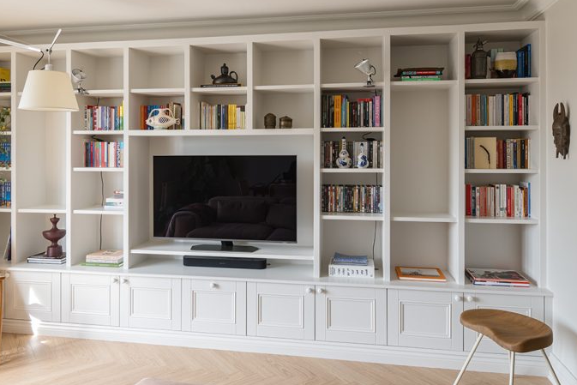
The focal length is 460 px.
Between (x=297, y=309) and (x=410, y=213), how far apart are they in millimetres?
1111

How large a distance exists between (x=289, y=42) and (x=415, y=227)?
174 cm

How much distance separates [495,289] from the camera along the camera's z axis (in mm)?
3187

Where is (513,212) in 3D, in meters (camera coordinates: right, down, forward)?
(1.59, 0.13, 3.32)

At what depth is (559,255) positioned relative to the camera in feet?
9.84

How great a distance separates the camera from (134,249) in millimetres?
3721

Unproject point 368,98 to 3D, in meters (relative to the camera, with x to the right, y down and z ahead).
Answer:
(0.63, -0.75, 3.63)

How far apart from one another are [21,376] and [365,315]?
7.60ft

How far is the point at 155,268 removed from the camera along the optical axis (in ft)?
12.1

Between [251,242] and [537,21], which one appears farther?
[251,242]

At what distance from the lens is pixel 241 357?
3390 mm

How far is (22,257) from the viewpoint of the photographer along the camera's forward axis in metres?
3.90

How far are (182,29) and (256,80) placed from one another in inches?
31.1

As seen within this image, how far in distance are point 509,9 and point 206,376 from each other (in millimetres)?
3321

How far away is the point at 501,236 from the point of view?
3.60 metres

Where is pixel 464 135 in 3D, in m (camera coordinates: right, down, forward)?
(1.24, -0.41, 3.28)

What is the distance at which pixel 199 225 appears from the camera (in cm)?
374

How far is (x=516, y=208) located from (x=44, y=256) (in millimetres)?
3696

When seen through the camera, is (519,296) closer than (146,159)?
Yes

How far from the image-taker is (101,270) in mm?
3654

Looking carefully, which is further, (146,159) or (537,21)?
(146,159)
